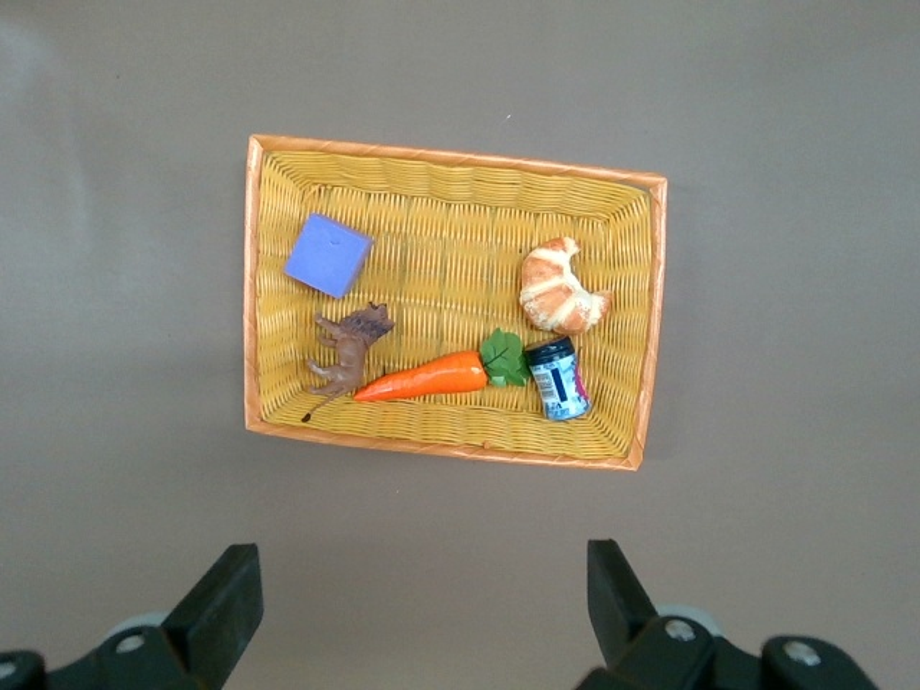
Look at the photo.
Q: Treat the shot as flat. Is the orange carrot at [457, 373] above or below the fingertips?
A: above
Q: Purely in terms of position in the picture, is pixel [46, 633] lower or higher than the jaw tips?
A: lower
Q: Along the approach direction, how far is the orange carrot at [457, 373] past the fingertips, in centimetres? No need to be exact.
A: approximately 40 cm
